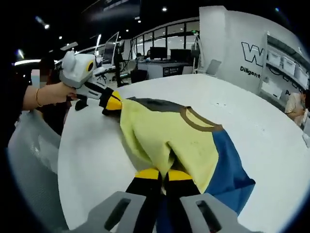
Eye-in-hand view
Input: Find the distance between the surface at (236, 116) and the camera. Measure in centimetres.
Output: 29.9 centimetres
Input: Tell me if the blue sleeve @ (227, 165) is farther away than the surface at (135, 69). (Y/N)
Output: N
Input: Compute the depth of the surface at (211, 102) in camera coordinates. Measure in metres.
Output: 0.386 metres
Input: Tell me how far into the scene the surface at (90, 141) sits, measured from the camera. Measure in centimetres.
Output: 22.0 centimetres
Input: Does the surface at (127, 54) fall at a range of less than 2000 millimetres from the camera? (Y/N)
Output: N
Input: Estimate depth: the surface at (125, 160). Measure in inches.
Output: 7.3 inches
